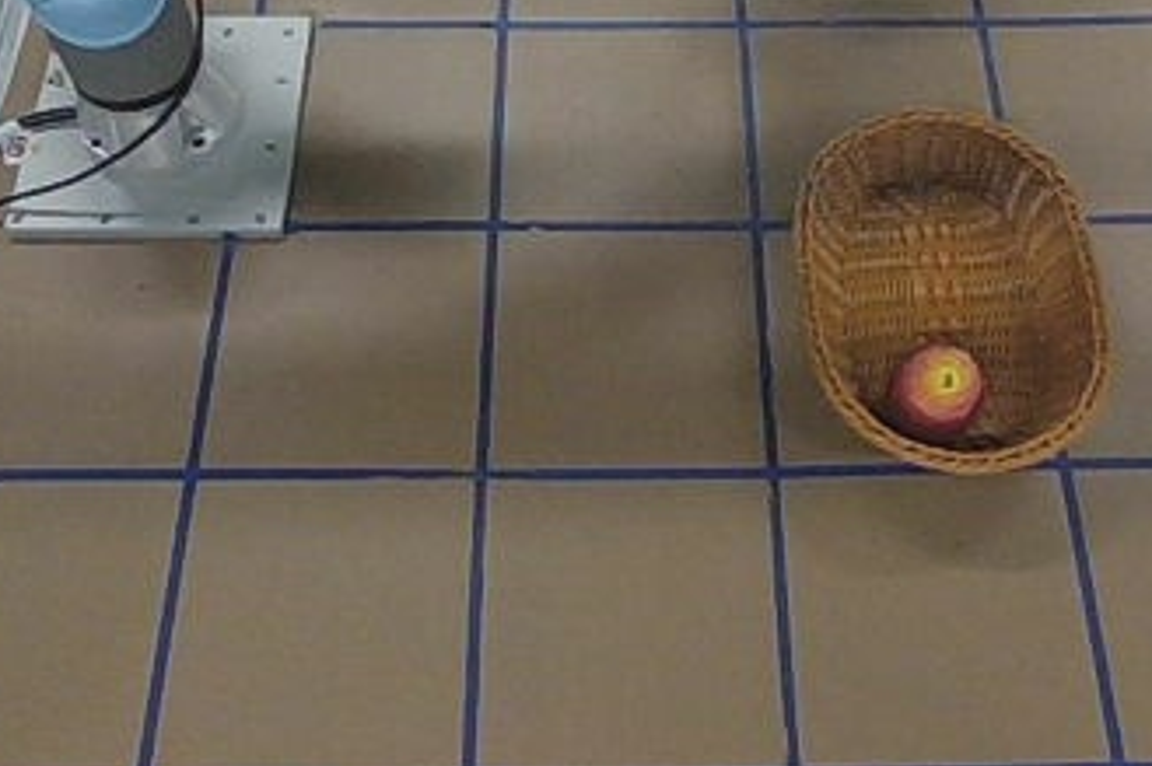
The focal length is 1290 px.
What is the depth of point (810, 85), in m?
1.258
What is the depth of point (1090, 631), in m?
0.993
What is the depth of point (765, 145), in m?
1.224
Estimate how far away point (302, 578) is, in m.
1.021
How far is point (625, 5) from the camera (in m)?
1.310
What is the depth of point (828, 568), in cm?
102.1
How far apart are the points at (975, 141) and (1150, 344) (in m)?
0.232
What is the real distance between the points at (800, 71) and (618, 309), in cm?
31.9
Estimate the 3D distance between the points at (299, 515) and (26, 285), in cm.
34.5
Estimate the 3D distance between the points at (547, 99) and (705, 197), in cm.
18.8
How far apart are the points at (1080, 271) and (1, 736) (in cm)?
91.8
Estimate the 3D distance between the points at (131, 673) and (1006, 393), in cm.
72.8
